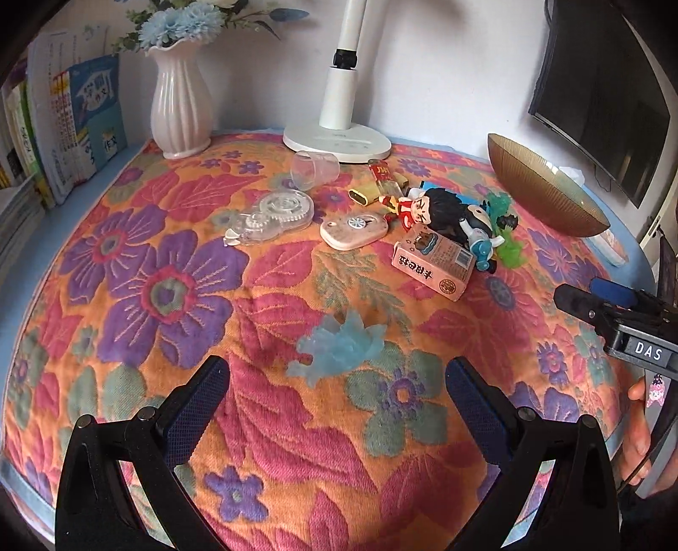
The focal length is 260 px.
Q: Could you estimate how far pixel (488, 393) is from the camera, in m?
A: 0.074
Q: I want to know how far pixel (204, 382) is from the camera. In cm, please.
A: 8.3
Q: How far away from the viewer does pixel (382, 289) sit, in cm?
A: 17.3
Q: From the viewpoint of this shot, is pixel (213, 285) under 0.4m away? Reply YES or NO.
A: YES
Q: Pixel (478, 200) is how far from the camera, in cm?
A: 29.6
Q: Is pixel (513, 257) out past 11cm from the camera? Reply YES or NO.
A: YES
